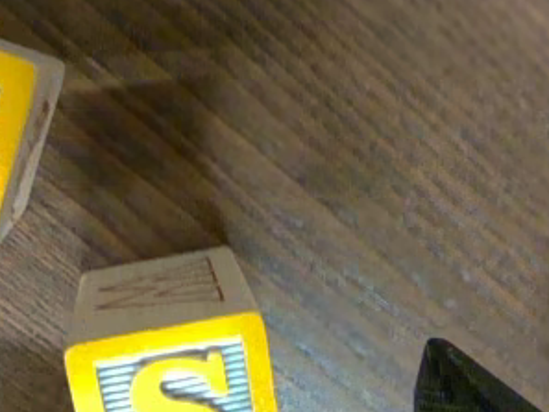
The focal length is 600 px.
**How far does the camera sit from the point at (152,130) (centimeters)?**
11.2

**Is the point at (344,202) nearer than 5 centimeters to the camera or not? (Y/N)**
N

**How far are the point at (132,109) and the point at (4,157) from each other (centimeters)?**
3.5

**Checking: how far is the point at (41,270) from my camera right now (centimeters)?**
11.3

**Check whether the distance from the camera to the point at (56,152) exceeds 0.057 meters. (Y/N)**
Y

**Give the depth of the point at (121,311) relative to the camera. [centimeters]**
9.5

